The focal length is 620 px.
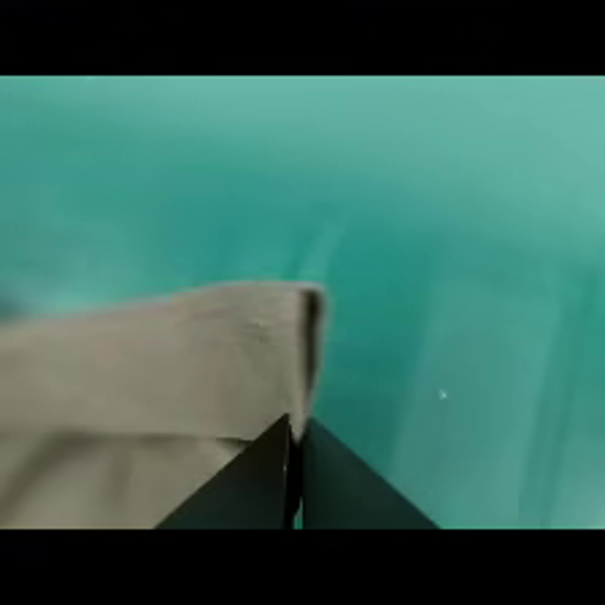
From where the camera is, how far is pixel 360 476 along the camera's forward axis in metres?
0.13

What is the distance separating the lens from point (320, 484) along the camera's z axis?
127 millimetres

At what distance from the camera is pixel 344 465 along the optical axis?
0.13m

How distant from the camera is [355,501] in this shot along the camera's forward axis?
0.380 feet

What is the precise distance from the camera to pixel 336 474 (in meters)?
0.13

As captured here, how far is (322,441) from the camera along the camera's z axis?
0.15m
